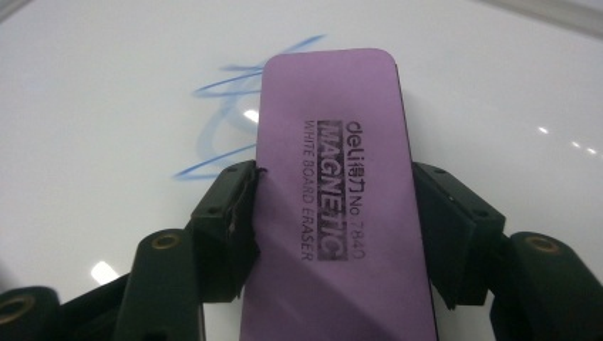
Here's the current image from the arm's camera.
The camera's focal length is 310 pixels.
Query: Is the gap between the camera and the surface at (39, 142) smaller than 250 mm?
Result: Yes.
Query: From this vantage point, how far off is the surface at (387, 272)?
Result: Along the camera's viewing axis, the surface at (387, 272) is 76 mm out.
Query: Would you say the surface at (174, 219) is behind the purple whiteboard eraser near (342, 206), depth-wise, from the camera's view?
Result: Yes.
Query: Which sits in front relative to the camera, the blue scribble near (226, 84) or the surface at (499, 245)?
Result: Checking the blue scribble near (226, 84) against the surface at (499, 245), the one with less depth is the surface at (499, 245).
